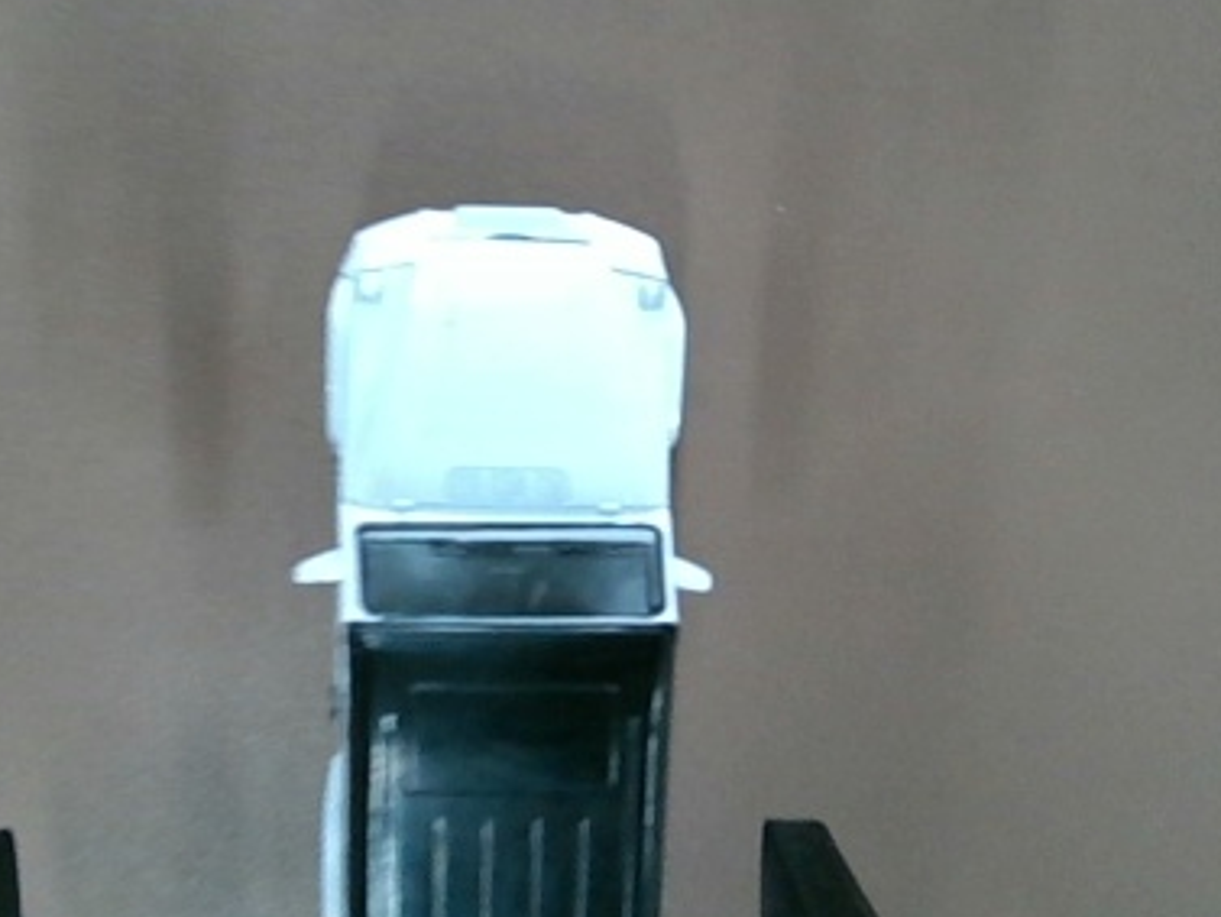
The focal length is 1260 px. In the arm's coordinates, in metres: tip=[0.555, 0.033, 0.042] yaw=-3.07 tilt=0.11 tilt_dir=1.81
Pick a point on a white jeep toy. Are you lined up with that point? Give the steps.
White jeep toy: pixel (506, 691)
Going straight down, the gripper lands at: (397, 848)
Error right in the image ≈ 0.015 m
Error up in the image ≈ 0.021 m
Image right, in the arm's axes = (cos(yaw), sin(yaw)) = (cos(-3.07), sin(-3.07)) = (-0.997, -0.072)
Image up, in the arm's axes = (-sin(yaw), cos(yaw)) = (0.072, -0.997)
Move = error right · image right + error up · image up = 0.015 · (-0.997, -0.072) + 0.021 · (0.072, -0.997) = (-0.013, -0.022) m
Target = tip + move = (0.555, 0.033) + (-0.013, -0.022) = (0.542, 0.011) m
Distance to move = √((-0.013)² + (-0.022)²) = 0.026 m
Lined up (within 0.02 m)? 0.026 ≥ 0.02, so no
